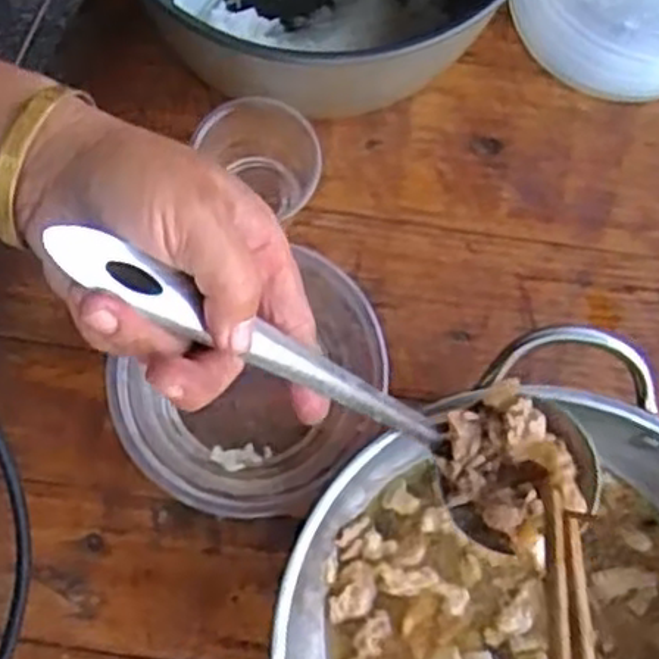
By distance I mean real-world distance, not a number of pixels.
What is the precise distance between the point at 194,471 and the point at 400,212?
7.42 inches

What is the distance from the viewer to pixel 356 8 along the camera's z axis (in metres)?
0.551

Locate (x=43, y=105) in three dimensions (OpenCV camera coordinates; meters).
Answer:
(-0.101, -0.079, 0.319)

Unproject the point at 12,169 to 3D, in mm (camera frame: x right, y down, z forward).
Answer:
(-109, -55, 314)

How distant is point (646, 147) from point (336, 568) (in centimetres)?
30.1

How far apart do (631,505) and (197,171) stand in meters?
0.321

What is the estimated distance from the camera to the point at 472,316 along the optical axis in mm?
540

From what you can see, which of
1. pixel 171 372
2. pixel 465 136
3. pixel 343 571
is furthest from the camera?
pixel 465 136

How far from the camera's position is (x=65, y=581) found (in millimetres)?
508

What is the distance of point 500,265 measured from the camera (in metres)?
0.546

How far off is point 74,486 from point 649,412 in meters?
0.299

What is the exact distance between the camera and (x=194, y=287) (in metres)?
0.321

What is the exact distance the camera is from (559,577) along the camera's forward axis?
355 mm

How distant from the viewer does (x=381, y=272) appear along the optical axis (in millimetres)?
540

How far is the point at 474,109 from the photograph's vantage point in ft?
1.835

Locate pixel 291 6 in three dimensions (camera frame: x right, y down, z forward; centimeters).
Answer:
(-2.3, -19.5, 55.3)

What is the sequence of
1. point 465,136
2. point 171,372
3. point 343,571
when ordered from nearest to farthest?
point 171,372
point 343,571
point 465,136

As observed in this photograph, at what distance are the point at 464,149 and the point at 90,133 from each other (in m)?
0.291

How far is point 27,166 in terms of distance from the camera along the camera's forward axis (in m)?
0.319

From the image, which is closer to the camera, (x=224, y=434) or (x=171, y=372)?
(x=171, y=372)

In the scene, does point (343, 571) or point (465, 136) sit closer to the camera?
point (343, 571)

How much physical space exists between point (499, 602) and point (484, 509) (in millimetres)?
102
